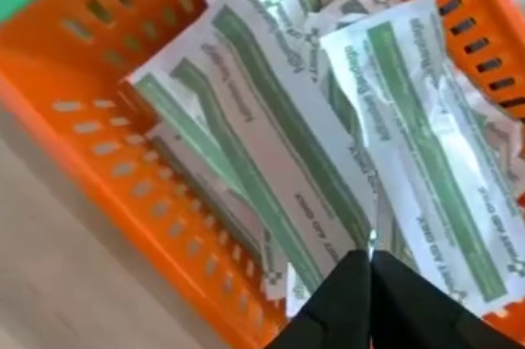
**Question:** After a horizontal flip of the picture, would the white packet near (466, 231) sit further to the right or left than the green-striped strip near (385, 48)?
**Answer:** left

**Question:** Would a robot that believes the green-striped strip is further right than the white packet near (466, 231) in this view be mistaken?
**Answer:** yes

